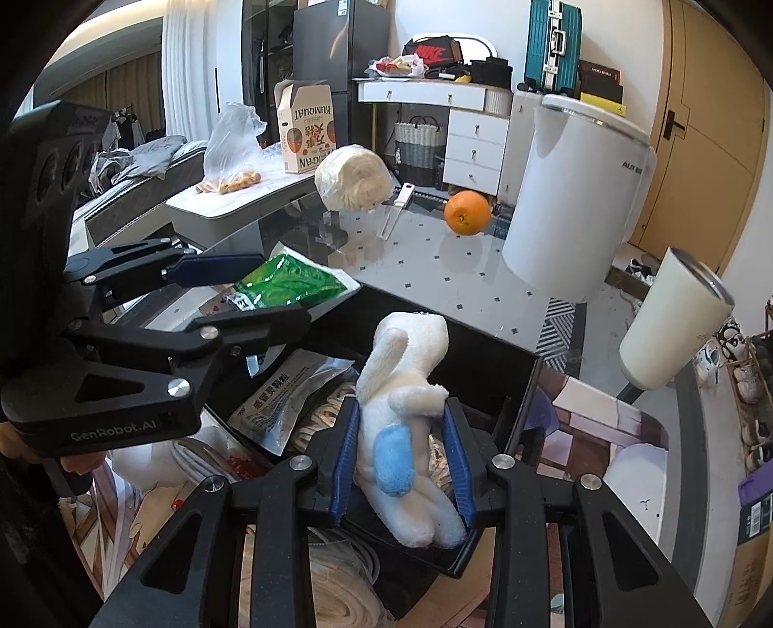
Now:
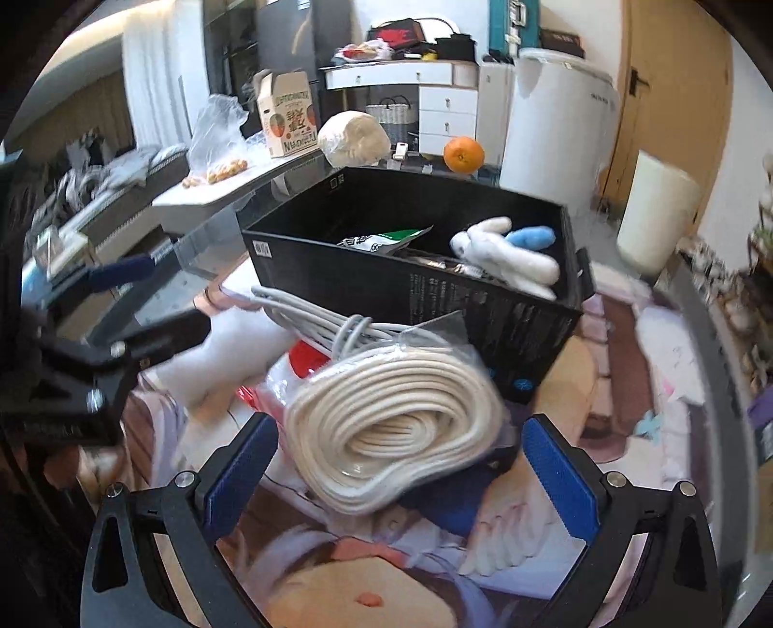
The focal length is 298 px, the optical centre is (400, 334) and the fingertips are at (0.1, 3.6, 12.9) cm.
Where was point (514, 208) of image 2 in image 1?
[470, 352]
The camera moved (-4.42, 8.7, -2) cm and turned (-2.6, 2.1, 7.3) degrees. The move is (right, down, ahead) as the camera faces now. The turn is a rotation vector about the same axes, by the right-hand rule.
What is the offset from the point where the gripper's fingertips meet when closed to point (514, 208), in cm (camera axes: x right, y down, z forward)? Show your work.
In image 1: (470, 352)
Lens distortion: too large to triangulate
Depth by eye ≈ 18.9 cm
Right of the camera ≈ 8.2 cm
Down from the camera ≈ -9.1 cm
From the fingertips = (right, down, depth) - fingertips = (8.2, -9.1, 18.9) - (0.1, 3.6, 12.9) = (8.1, -12.7, 6.0) cm
Would closing now pinch that exact spot? no
